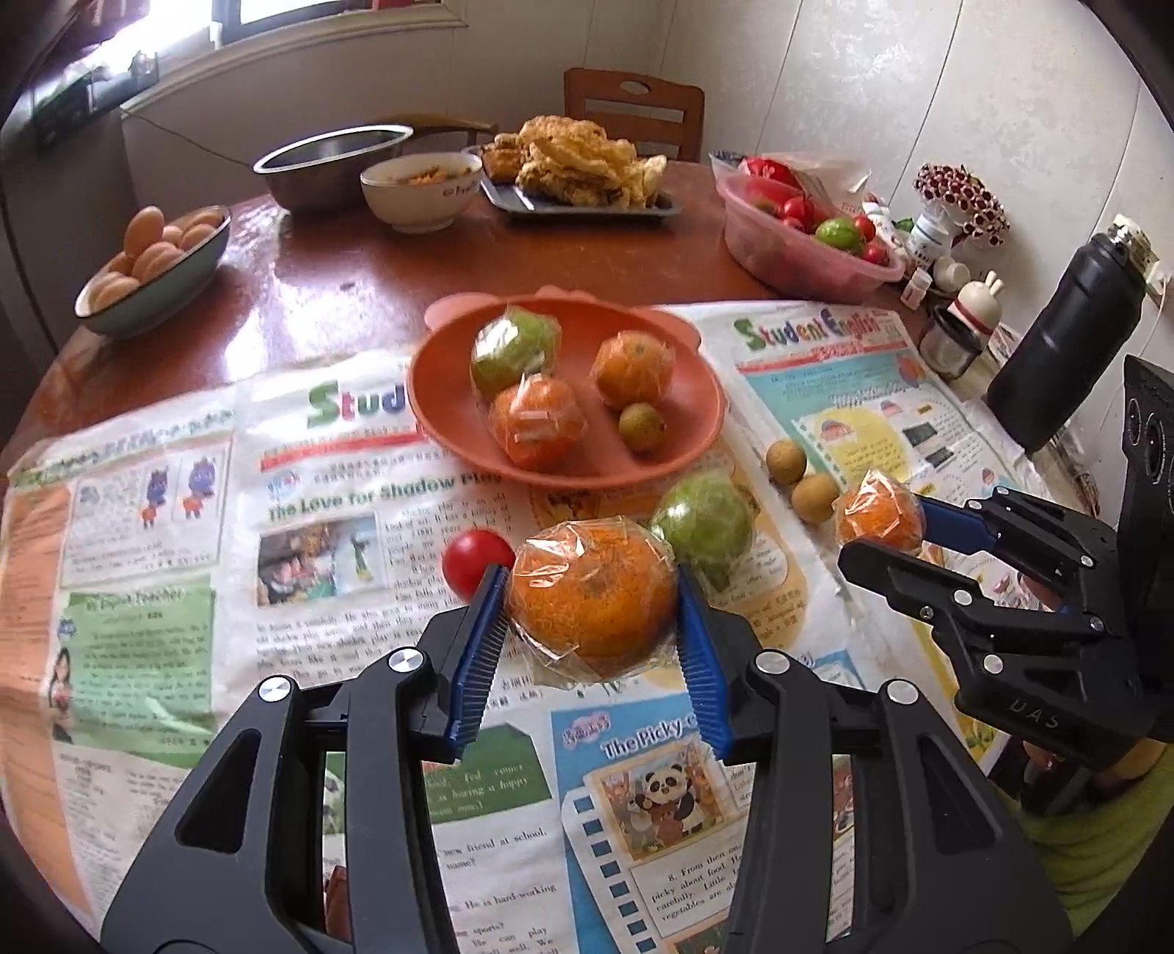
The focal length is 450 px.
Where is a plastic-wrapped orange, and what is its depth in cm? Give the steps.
Pixel: (593, 595)
Endpoints: (517, 550), (670, 624)
Apparent size = √((670 − 517)² + (624 − 550)²) = 170 px
Actual size ≈ 4.0 cm
Depth = focal length × actual size / apparent size = 450 × 4.0 / 170 = 10.6 cm
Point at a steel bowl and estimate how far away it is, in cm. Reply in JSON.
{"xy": [331, 166], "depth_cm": 30.9}
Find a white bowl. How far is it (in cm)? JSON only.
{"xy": [423, 188], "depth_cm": 29.6}
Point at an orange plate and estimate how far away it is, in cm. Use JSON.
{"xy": [441, 412], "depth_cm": 20.2}
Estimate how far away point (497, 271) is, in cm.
31.8
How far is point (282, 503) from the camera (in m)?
0.175
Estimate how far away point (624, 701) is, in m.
0.153
